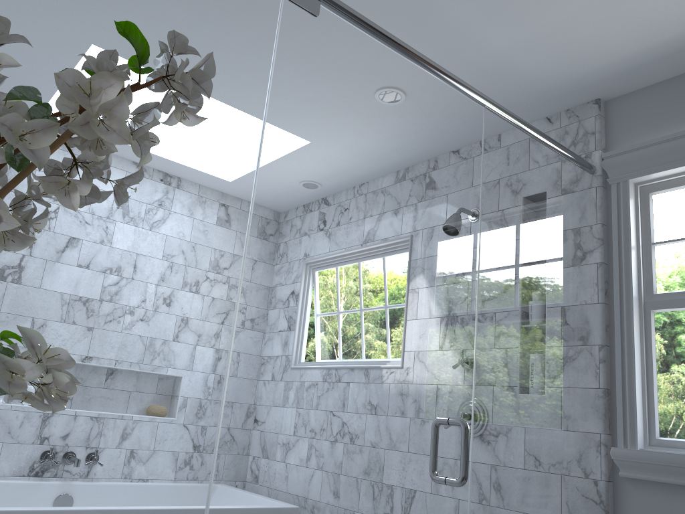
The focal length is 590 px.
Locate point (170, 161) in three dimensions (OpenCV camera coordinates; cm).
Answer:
(-173, -96, 599)

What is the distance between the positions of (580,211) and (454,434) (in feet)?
9.04

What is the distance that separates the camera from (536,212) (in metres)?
5.87

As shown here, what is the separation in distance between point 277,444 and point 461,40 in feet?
12.2

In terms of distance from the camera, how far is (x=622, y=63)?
7.47 ft

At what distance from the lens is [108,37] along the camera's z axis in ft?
17.3

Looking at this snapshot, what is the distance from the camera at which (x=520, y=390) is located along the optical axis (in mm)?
4681

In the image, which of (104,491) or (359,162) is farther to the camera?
(359,162)

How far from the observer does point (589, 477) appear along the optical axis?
4435mm

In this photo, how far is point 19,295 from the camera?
5.00 m

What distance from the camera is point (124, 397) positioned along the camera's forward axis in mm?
4972

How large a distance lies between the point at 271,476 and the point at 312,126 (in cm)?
323

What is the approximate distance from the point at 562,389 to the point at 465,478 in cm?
351

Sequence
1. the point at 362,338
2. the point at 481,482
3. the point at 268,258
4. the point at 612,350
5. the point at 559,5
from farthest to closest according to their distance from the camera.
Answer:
the point at 268,258 → the point at 362,338 → the point at 481,482 → the point at 612,350 → the point at 559,5

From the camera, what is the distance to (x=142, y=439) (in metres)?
4.75

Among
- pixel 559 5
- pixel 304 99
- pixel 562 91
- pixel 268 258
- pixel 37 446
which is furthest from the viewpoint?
pixel 268 258

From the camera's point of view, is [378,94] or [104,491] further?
[378,94]

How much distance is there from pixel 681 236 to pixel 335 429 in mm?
12740

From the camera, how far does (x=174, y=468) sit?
4.73 meters

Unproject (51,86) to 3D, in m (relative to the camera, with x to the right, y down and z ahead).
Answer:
(-2.67, -1.56, 5.43)

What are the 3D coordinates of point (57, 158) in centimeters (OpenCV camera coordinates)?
(-272, -94, 568)

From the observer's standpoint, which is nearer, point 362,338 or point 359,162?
point 362,338

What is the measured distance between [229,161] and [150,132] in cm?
569
